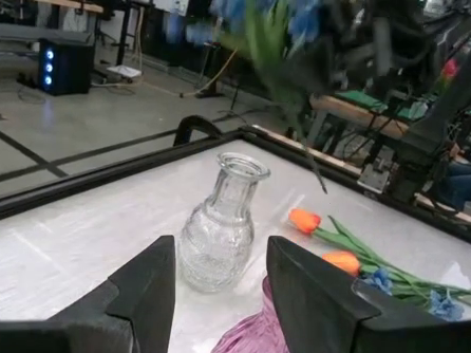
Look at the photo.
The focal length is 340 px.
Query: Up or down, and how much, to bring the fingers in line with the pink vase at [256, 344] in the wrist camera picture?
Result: 108 millimeters down
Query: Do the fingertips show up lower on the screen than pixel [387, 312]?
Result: No
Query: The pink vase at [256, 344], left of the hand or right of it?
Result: Right
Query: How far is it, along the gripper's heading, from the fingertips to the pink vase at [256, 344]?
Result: 74 millimeters
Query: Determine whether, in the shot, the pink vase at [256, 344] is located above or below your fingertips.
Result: Below
